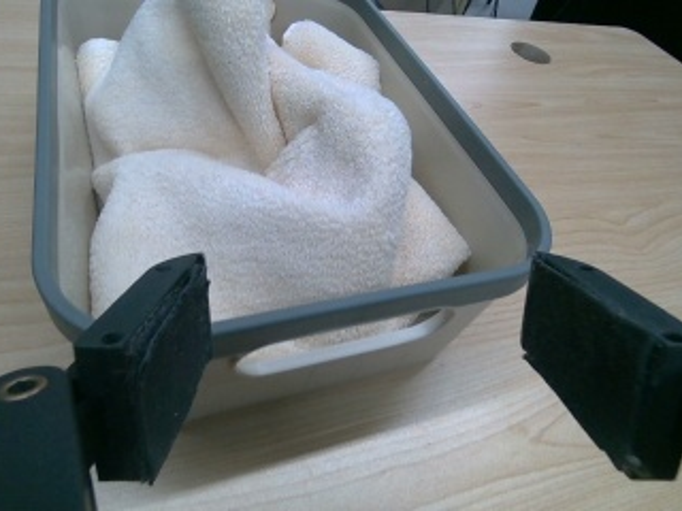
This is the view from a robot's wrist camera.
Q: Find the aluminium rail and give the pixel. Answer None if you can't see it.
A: None
